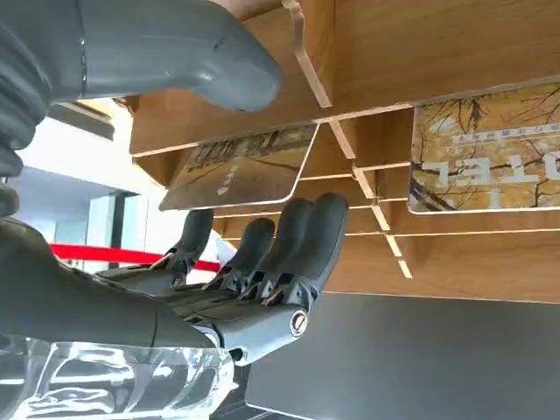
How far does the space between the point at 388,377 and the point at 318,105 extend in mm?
221

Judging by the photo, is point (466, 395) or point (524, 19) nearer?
point (524, 19)

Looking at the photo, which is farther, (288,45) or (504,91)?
(288,45)

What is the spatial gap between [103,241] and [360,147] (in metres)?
3.991

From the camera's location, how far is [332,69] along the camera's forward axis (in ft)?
0.417

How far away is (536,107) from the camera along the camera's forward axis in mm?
97

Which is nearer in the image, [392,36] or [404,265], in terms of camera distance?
[392,36]

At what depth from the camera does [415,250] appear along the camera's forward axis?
0.215 meters

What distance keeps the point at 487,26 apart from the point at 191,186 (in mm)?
105

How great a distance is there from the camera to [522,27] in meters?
0.102

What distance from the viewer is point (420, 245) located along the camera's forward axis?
219 mm

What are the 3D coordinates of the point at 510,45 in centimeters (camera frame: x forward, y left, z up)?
(10.2, -6.2, 4.4)

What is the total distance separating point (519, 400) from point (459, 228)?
140mm

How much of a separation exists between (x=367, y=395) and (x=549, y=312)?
0.132 m

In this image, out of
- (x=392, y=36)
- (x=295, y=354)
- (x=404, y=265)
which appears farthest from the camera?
(x=295, y=354)

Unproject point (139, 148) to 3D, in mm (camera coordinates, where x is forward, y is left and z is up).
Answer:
(171, 64, 28)

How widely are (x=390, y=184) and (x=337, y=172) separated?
0.024 metres

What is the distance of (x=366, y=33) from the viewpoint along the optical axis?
0.125 m

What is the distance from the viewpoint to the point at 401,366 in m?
0.269

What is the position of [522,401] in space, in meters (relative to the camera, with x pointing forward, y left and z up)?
(0.225, -0.145, -0.114)

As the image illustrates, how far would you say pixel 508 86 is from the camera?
0.101 metres

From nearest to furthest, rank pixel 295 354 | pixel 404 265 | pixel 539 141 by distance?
pixel 539 141
pixel 404 265
pixel 295 354

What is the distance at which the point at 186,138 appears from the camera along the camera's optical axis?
0.517ft
